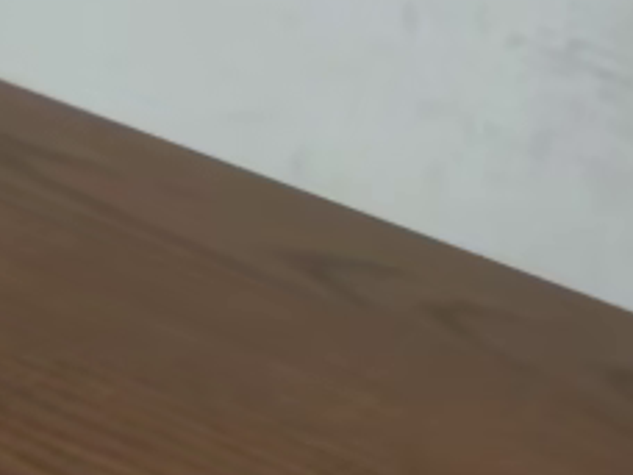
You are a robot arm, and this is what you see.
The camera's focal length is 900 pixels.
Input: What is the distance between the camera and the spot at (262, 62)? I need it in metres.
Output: 0.586 m
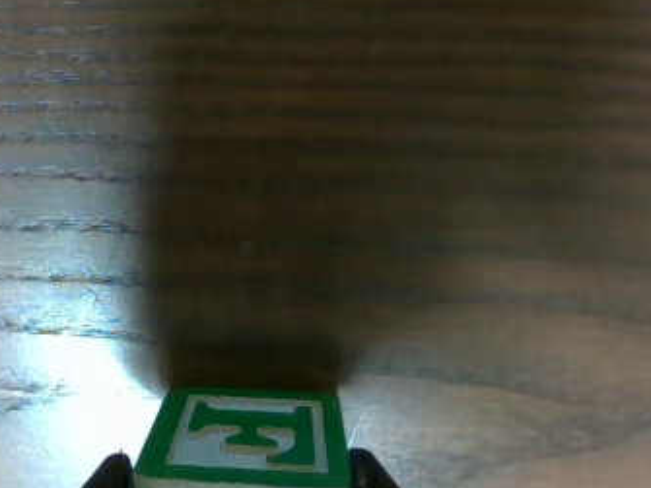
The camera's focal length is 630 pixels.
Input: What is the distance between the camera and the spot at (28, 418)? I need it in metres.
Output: 0.107 m
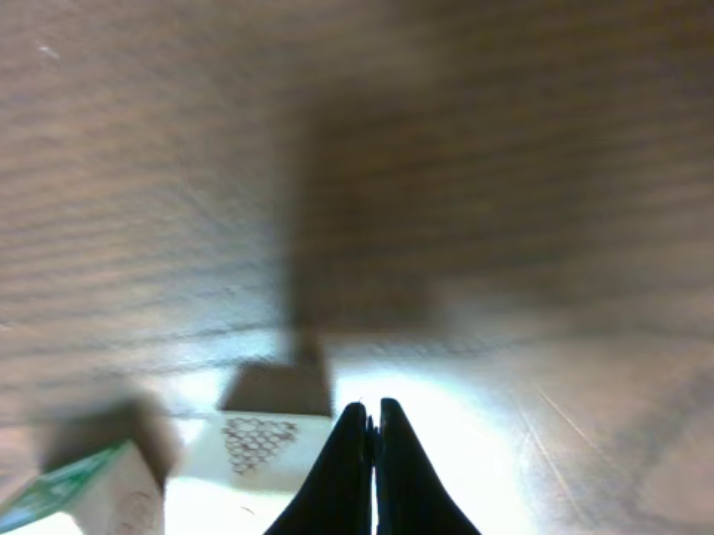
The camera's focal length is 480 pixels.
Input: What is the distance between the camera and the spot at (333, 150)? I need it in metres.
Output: 0.113 m
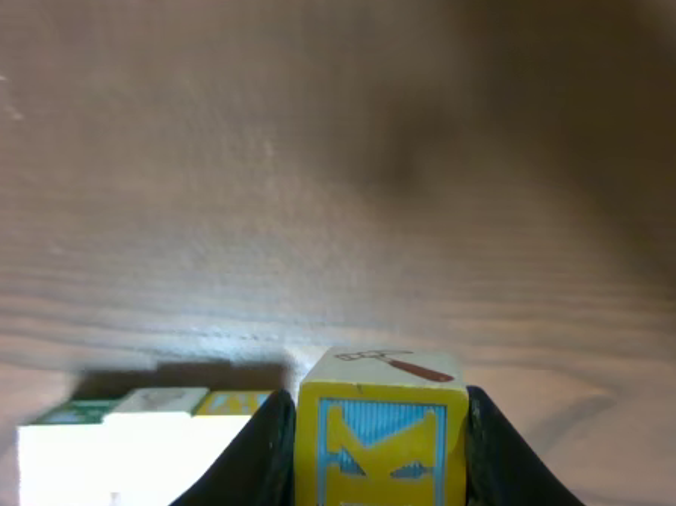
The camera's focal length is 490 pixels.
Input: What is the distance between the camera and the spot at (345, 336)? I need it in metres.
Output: 0.210 m
